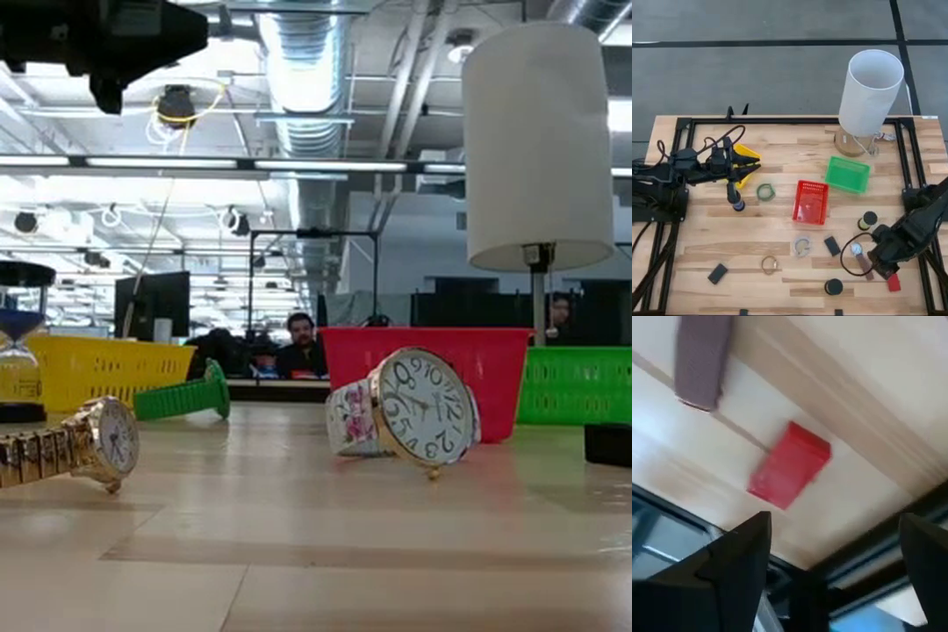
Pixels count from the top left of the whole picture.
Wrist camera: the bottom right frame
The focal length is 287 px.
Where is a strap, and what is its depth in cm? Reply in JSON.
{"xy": [703, 360], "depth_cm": 14.5}
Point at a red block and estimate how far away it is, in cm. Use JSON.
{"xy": [789, 477], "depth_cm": 20.0}
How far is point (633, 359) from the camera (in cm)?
16.9
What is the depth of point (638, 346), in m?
0.16
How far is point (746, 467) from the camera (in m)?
0.22
